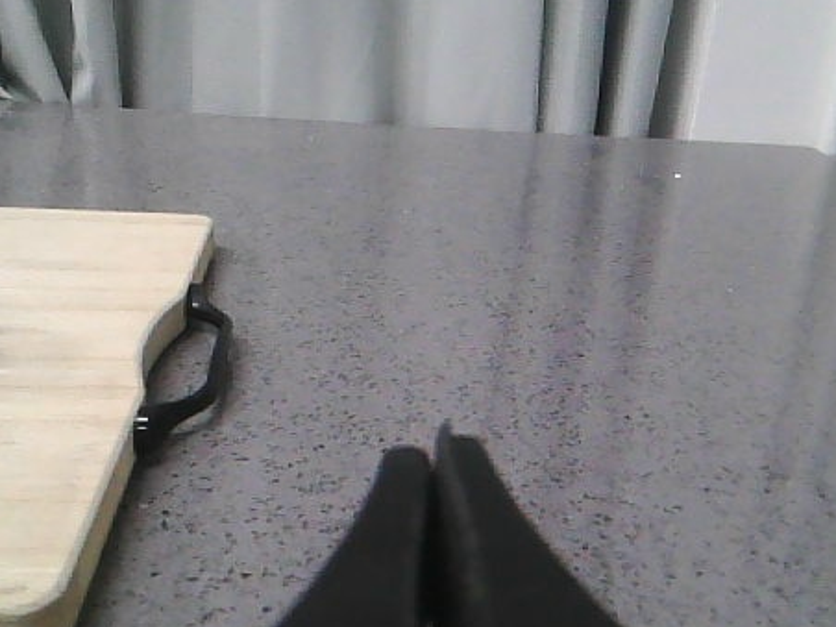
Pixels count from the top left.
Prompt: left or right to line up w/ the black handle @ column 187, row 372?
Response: Left

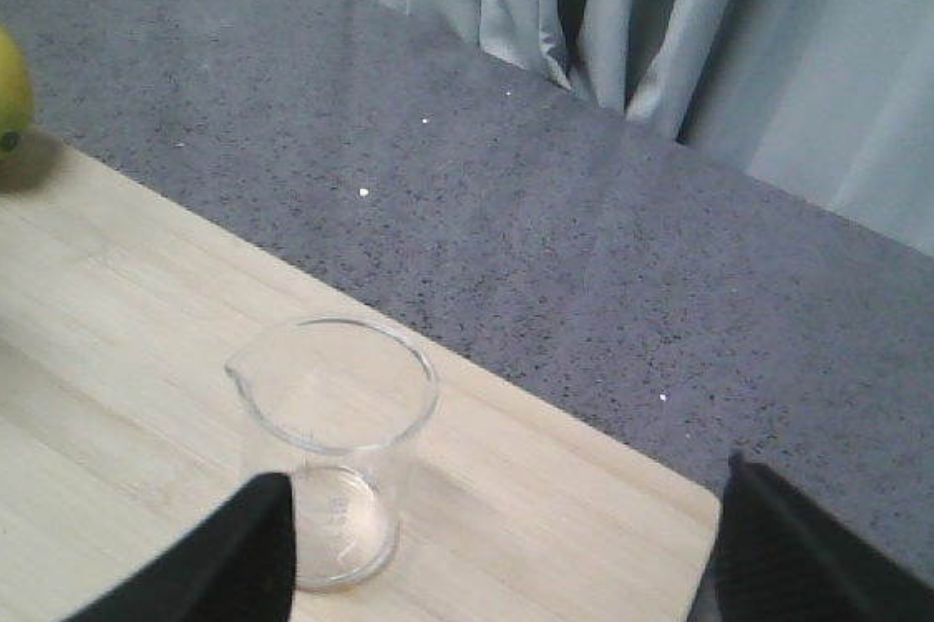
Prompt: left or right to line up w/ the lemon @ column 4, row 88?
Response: Left

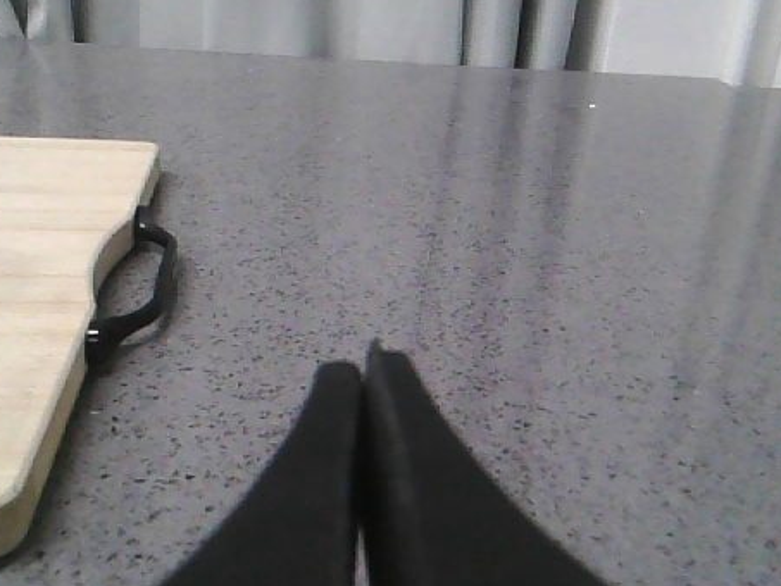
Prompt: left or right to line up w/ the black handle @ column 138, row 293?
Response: Left

